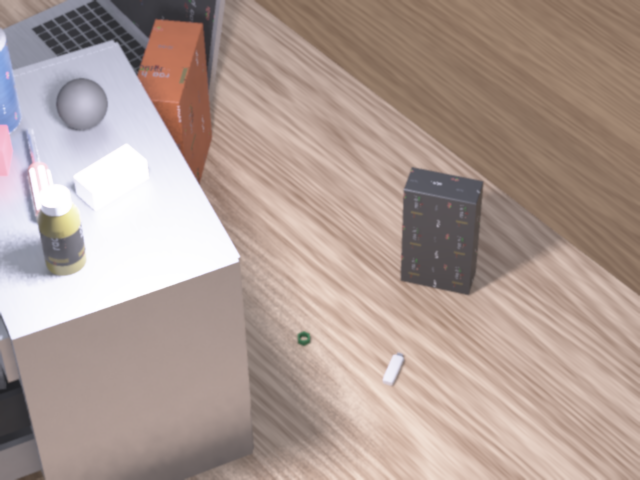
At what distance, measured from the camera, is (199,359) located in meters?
1.785

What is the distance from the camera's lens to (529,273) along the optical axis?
2138mm

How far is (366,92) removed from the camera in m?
2.374

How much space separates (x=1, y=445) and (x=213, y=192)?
0.579 m

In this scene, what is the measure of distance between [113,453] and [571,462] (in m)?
0.536

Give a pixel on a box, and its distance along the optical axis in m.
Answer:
[440, 230], 2.040 m

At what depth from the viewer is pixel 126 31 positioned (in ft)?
8.042

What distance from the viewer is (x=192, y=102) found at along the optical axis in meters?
2.146

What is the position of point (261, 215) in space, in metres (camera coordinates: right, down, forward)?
(-0.078, -0.033, 2.214)

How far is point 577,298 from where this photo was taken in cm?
210.9

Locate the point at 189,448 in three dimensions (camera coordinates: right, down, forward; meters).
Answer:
(-0.150, 0.239, 1.892)

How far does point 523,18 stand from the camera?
3.746m

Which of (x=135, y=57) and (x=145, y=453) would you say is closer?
(x=145, y=453)

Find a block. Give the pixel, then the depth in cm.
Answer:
(111, 177), 174.2 cm

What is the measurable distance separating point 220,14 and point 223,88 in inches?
6.21

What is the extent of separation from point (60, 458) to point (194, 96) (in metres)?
0.567

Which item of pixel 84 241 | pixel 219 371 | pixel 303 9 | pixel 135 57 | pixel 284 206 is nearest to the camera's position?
pixel 84 241

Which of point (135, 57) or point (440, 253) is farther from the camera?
point (135, 57)

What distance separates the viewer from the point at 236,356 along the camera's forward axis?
5.938ft
